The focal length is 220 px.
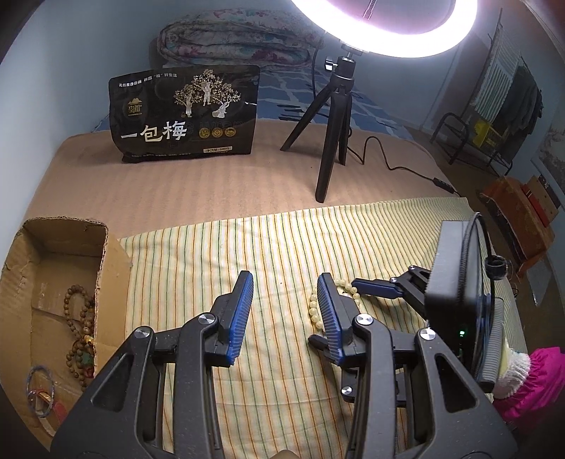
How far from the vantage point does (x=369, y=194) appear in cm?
33.7

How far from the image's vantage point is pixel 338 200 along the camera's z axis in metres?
0.32

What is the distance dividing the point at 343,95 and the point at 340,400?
342 mm

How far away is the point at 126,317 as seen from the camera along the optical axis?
0.15 metres

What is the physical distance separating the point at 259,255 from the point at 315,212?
97 mm

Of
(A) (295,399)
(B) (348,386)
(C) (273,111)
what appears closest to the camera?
(B) (348,386)

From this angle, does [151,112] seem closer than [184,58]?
Yes

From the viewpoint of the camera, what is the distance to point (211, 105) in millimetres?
267

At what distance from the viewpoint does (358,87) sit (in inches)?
52.02

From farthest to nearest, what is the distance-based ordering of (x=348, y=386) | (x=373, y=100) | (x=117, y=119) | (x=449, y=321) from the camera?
(x=373, y=100), (x=117, y=119), (x=348, y=386), (x=449, y=321)

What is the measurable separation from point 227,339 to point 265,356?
124 mm

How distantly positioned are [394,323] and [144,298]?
26.3cm

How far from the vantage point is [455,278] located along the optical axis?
76 mm

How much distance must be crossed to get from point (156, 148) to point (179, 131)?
0.157 ft

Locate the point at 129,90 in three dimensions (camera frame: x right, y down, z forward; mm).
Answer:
(-219, -190, 209)

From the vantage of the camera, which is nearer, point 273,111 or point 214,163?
point 214,163

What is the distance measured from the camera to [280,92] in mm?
625

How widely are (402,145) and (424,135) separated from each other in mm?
1619

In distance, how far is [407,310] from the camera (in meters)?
0.21

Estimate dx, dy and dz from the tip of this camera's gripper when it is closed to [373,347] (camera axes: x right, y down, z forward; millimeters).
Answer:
(30, 6, -71)

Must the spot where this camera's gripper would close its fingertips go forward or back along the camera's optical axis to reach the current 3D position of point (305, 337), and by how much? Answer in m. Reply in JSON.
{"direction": "forward", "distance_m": 0.051}

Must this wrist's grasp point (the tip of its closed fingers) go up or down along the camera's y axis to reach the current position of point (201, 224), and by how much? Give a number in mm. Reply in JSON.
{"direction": "up", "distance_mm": 33}

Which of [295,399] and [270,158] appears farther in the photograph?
[270,158]

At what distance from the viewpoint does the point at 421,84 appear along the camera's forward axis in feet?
4.24

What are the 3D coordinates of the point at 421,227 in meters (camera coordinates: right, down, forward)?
(0.225, 0.007, 0.305)

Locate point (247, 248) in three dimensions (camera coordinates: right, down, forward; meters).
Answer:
(-0.039, 0.027, 0.232)

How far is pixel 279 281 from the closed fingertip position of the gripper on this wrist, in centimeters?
8.8
